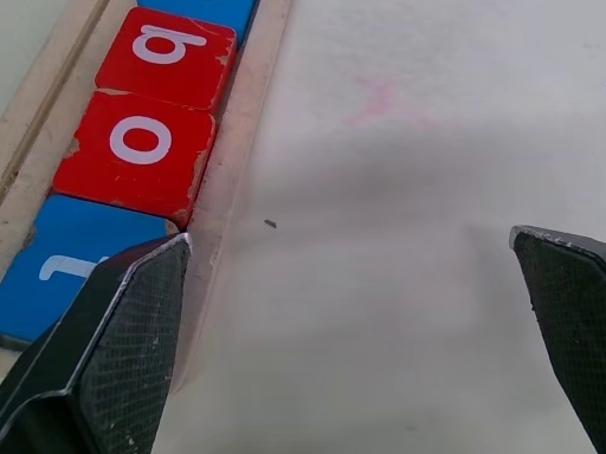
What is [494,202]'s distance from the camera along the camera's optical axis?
129mm

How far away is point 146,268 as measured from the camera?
75mm

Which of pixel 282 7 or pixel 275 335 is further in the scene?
pixel 282 7

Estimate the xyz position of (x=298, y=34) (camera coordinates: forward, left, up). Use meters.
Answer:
(0.144, 0.001, 0.060)

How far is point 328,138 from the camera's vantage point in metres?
0.131

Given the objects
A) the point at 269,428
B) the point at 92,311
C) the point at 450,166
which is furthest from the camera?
the point at 450,166

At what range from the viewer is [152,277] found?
7.7 cm

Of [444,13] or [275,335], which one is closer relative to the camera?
[275,335]

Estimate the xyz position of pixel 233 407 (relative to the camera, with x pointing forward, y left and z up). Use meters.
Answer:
(0.101, 0.015, -0.039)

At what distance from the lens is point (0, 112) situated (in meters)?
0.120

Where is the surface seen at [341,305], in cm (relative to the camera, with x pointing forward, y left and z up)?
(11.3, -0.9, -1.9)

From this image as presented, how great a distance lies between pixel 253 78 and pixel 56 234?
0.222 feet

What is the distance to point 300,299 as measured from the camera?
0.111 m

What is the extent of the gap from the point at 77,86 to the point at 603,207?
0.151 metres

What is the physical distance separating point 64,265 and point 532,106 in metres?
0.141

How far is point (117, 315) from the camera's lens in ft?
0.215

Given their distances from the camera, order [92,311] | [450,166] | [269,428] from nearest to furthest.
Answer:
[92,311] < [269,428] < [450,166]

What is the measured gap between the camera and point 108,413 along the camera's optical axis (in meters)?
0.062

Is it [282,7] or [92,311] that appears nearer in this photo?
[92,311]

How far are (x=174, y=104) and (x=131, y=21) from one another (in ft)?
0.103

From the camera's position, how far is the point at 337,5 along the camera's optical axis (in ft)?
0.496

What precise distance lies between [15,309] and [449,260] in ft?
0.323

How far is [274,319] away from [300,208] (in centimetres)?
2.9
